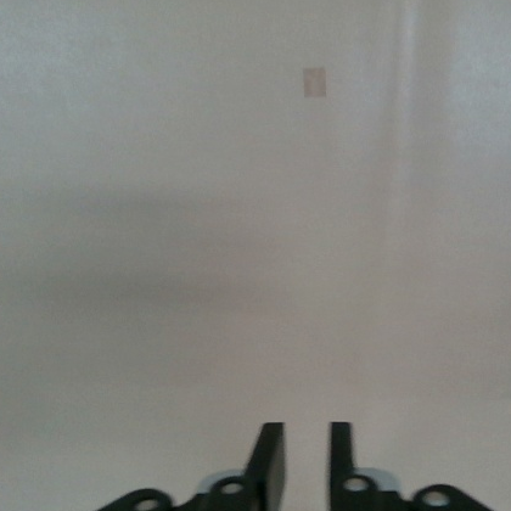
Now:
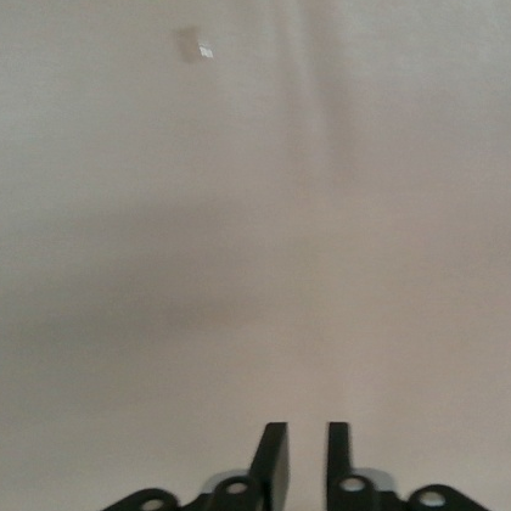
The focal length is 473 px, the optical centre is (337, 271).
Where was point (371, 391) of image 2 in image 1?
[394, 418]
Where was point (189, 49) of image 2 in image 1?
[311, 86]
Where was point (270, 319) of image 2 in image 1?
[320, 333]
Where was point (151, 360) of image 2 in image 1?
[204, 347]
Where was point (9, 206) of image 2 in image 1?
[120, 184]
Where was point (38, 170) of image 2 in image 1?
[154, 160]
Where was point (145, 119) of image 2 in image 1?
[258, 136]
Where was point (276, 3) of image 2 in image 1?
[396, 63]
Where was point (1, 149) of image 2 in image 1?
[129, 135]
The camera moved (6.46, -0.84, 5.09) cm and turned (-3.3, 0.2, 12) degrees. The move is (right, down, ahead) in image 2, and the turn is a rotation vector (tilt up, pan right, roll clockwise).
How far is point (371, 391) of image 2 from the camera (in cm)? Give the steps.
Match in image 1: (394, 418)
Lens distortion: small
Corrected for the turn = (394, 418) rotated by (3.3, -0.2, -12) degrees = (418, 374)
Parallax in x = 418 − 371 = 47 px
Pixels from centre = 418 − 337 = 81 px
Depth = (focal length × move right − pixels from centre × move ahead) ÷ parallax = (473 × 6.46 − 81 × 5.09) ÷ 47 = (3055.58 − 412.29) ÷ 47 = 2643.29 ÷ 47 = 56.2 cm
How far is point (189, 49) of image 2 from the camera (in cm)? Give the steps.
Match in image 1: (311, 86)
Lens distortion: small
Corrected for the turn = (311, 86) rotated by (3.3, -0.2, -12) degrees = (267, 64)
Parallax in x = 267 − 189 = 78 px
Pixels from centre = 267 − 337 = -70 px
Depth = (focal length × move right − pixels from centre × move ahead) ÷ parallax = (473 × 6.46 − (-70) × 5.09) ÷ 78 = (3055.58 − (-356.3)) ÷ 78 = 3411.88 ÷ 78 = 43.7 cm
